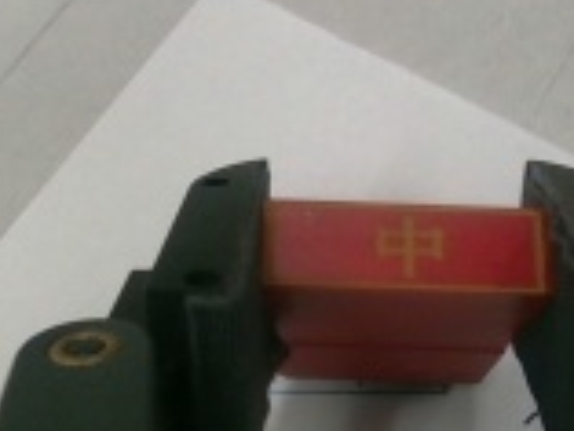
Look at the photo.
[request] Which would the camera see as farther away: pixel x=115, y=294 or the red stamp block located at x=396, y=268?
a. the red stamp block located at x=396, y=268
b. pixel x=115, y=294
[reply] b. pixel x=115, y=294
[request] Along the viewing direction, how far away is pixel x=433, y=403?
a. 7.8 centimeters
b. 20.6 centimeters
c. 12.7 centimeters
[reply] c. 12.7 centimeters
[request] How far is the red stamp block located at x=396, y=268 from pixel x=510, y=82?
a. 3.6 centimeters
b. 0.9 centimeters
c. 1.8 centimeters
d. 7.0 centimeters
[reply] d. 7.0 centimeters
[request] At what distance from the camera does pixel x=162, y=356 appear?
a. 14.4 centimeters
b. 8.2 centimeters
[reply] b. 8.2 centimeters
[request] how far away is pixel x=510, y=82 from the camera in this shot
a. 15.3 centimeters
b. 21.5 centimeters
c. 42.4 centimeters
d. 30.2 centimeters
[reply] a. 15.3 centimeters
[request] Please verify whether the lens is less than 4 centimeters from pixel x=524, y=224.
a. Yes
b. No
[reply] b. No
